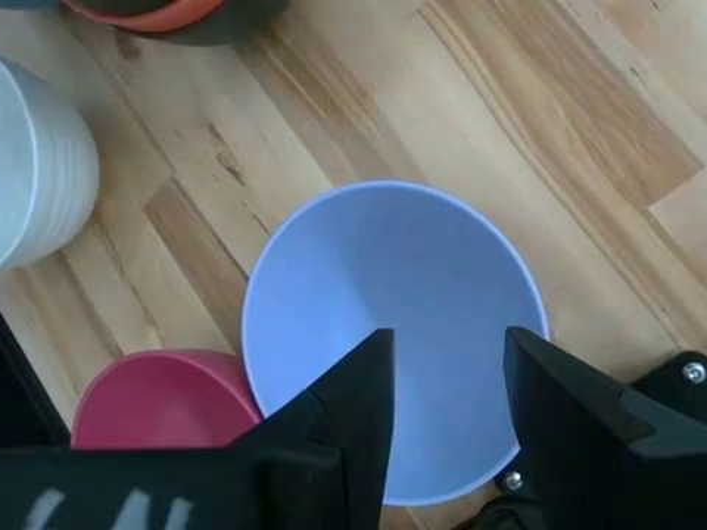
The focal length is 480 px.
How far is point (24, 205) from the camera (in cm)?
33.9
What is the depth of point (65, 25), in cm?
36.4
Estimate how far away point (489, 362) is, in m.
0.262
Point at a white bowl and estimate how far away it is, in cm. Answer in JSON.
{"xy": [12, 147], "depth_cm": 33.9}
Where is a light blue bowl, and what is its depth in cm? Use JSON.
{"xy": [386, 258], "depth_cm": 26.6}
